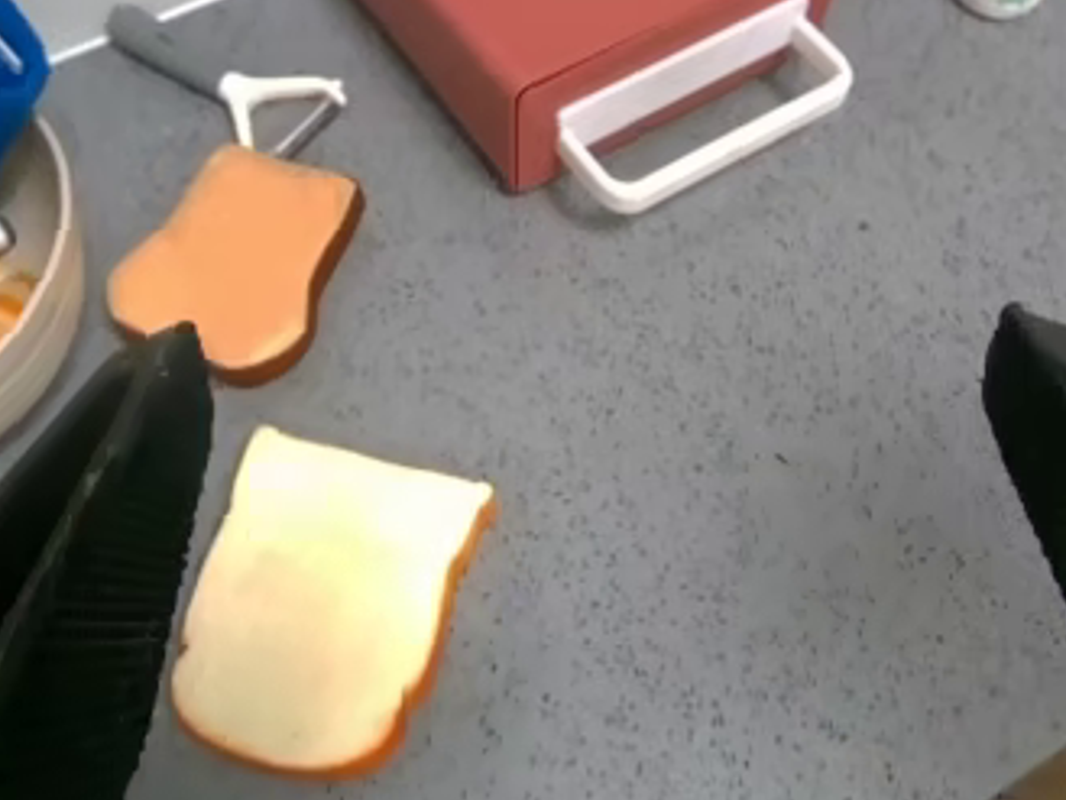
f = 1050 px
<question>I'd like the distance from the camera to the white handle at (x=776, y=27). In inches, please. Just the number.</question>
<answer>20.8</answer>
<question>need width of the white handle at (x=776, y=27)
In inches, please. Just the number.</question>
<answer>2.5</answer>
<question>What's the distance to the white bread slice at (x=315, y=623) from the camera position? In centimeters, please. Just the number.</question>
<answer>41.4</answer>
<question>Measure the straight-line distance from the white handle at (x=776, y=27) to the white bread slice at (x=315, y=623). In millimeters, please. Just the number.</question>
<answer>367</answer>
